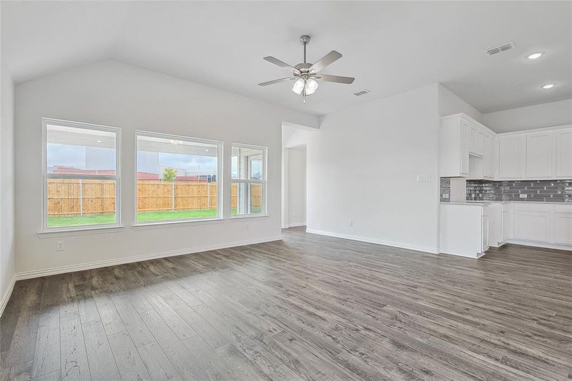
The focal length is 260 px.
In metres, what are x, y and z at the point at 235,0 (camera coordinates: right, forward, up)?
(-0.50, 2.63, 1.88)

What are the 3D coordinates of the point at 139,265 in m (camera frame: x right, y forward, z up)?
(-2.21, 3.99, -1.12)

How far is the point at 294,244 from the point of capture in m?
5.64

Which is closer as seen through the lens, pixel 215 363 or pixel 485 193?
pixel 215 363

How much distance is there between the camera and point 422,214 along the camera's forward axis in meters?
4.98

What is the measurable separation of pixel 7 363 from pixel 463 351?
3.08 meters

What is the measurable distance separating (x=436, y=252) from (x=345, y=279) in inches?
93.6

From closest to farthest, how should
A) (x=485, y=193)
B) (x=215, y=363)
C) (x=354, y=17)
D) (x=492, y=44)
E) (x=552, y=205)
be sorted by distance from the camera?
(x=215, y=363), (x=354, y=17), (x=492, y=44), (x=552, y=205), (x=485, y=193)

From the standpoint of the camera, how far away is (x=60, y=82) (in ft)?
11.7

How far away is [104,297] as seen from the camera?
2803 millimetres

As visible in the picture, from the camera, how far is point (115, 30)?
3111mm

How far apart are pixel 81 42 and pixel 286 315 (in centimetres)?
375

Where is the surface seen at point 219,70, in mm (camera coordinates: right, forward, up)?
(-1072, 4262, 1925)

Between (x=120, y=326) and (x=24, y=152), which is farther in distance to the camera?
(x=24, y=152)

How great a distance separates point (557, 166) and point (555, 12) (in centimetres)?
391

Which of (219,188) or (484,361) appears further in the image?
(219,188)

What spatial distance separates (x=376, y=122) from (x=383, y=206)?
1810 millimetres

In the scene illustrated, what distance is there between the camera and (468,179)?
5562mm

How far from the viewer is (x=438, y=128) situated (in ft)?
15.7

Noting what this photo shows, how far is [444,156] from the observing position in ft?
15.8

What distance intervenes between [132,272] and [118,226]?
0.81 m

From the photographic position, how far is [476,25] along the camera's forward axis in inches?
119

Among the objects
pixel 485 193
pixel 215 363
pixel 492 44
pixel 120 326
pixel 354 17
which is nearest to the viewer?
pixel 215 363
